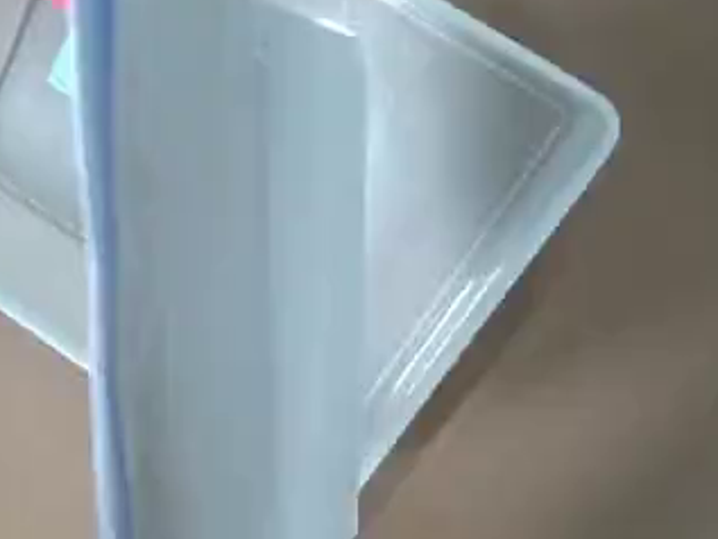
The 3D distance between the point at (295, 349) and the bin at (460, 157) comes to 0.263 meters.
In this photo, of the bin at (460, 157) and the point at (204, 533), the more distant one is the bin at (460, 157).
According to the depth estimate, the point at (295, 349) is 0.241 meters from the camera.
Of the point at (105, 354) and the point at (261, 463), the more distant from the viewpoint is the point at (261, 463).
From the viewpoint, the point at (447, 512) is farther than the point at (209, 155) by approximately 0.383 meters.
